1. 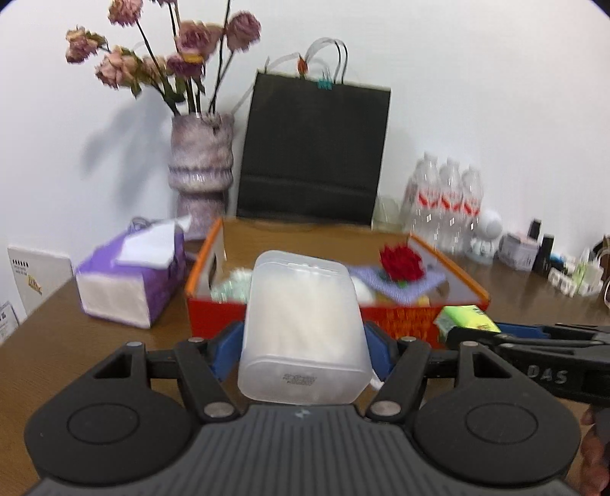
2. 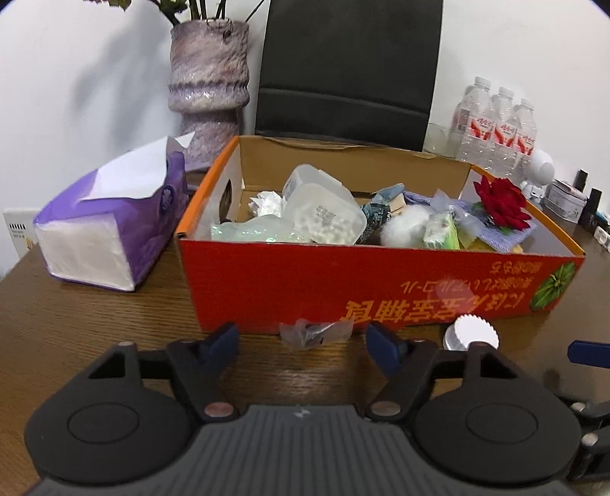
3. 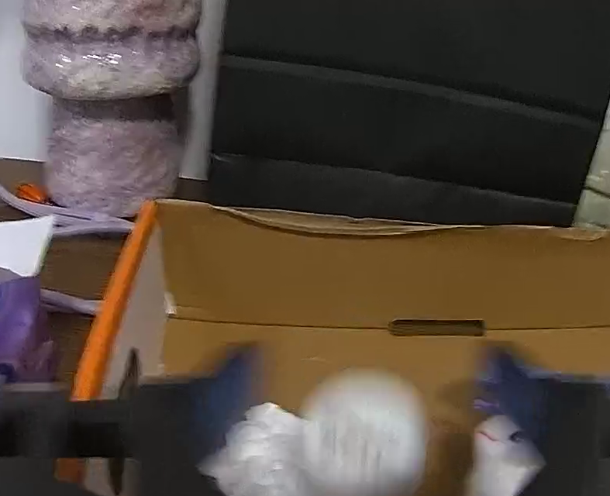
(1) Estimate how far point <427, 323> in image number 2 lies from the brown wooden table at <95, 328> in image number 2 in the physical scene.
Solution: Around 23.3 centimeters, point to point.
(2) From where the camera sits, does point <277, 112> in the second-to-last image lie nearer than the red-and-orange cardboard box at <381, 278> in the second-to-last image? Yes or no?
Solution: No.
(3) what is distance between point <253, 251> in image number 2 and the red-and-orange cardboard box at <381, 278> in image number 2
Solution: Around 6.7 centimeters.
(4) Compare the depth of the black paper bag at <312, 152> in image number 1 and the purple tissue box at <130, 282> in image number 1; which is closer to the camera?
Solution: Should be the purple tissue box.
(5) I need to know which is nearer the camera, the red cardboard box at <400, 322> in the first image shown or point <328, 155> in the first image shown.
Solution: The red cardboard box at <400, 322> in the first image shown is nearer the lens.
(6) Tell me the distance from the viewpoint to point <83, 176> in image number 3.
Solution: Approximately 39.2 centimeters.
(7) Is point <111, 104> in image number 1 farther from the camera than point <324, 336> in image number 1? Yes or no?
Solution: Yes.
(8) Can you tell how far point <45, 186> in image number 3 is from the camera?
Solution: Looks like 42.4 centimeters.
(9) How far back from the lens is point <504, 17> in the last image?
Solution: I'd say 32.1 centimeters.
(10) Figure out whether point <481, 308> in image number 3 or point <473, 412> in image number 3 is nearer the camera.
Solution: Point <473, 412> in image number 3 is closer.
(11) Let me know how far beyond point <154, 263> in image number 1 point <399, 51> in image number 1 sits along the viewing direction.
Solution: Roughly 22.5 centimeters.
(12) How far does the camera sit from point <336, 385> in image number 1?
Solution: Depth: 12.0 centimeters.
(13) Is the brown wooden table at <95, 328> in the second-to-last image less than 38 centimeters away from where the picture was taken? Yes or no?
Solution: Yes.
